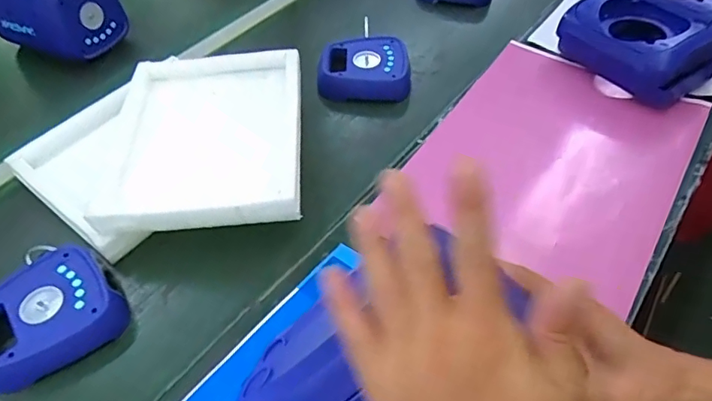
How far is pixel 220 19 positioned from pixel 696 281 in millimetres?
2037

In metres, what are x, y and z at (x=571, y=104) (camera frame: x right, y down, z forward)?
(0.377, -0.168, 0.853)

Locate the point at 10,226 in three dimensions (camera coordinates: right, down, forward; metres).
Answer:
(-0.501, 0.038, 0.706)

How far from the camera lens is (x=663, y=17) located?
83.7 cm

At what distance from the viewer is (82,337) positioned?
597 millimetres

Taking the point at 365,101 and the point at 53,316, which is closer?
the point at 53,316

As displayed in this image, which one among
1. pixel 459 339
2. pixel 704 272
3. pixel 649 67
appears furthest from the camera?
pixel 704 272

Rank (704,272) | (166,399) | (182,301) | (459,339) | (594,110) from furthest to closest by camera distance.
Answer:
(704,272)
(594,110)
(182,301)
(166,399)
(459,339)

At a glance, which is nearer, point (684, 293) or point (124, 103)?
point (124, 103)

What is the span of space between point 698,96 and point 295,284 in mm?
729

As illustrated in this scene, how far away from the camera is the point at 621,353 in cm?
28.1

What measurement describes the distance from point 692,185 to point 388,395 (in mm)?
688

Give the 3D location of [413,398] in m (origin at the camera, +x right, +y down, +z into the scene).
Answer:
(0.026, 0.090, 0.221)

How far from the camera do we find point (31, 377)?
580 millimetres

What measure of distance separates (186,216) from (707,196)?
131.9 cm

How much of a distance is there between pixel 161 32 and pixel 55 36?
1.310m

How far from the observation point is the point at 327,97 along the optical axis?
0.893 m

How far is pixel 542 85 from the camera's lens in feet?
2.872

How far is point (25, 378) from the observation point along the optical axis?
57.8 centimetres

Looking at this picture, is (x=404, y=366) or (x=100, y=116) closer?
(x=404, y=366)

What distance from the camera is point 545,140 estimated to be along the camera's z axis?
825 millimetres

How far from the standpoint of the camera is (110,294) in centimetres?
63.2

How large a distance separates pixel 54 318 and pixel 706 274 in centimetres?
158.3
